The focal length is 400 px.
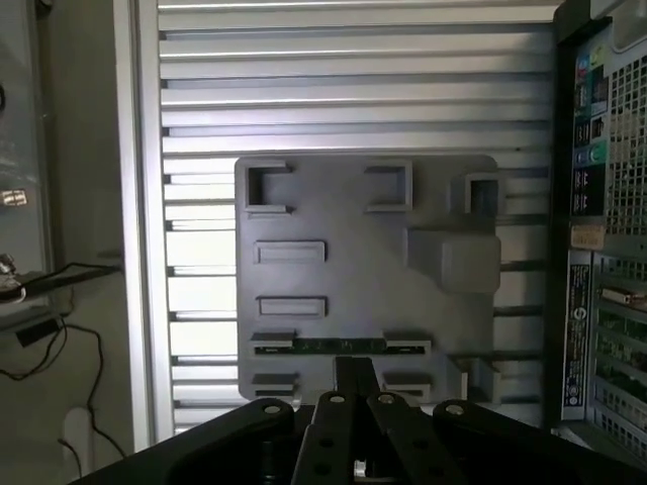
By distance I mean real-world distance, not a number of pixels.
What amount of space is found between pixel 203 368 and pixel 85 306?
1071 mm

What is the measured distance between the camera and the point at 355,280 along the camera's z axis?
0.333 meters

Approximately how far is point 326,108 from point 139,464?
0.305 meters

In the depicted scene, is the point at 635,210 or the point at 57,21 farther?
the point at 57,21

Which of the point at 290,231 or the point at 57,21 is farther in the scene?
the point at 57,21

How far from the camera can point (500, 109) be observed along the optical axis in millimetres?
331

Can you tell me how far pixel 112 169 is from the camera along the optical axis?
1131 mm

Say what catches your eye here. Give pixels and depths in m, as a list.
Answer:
- slatted table (354, 81): 0.332 m
- grey fixture plate (364, 294): 0.334 m

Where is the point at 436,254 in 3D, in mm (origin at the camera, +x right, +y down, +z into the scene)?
(61, 4, 216)

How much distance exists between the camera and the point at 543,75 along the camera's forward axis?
0.328 meters

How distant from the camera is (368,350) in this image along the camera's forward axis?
0.322 metres

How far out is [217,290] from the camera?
34.5 centimetres

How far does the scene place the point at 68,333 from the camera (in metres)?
1.225

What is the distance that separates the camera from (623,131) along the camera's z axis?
261 mm

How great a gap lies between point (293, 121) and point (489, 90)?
0.166 metres

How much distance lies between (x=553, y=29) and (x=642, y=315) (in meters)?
0.234

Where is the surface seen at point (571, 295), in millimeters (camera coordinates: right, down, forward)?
(202, 39, 320)
